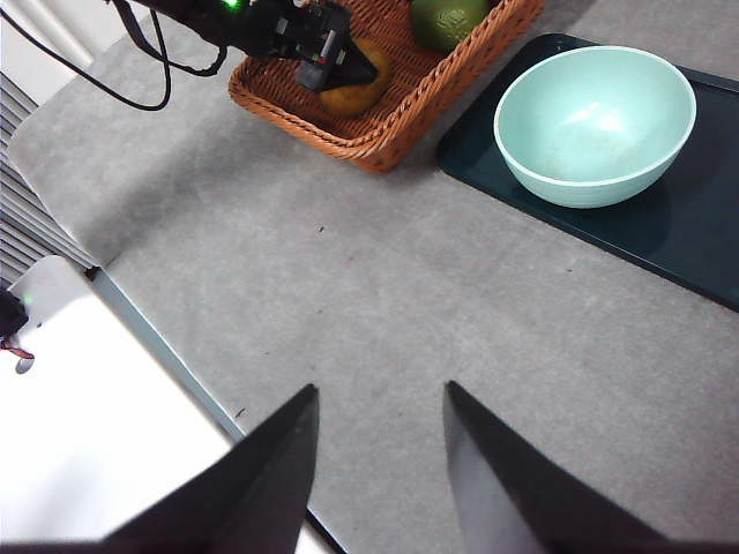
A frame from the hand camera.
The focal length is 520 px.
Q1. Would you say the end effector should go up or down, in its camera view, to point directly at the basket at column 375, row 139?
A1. Up

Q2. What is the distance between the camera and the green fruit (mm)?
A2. Approx. 430 mm

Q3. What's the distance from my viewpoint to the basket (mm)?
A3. Approx. 378 mm

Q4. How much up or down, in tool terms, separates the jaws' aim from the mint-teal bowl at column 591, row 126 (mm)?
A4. Up by 35 mm

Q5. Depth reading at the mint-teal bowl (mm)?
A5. Approx. 384 mm

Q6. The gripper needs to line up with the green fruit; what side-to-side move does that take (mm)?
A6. Right by 53 mm

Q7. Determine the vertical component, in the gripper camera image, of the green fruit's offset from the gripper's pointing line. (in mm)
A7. Up by 111 mm

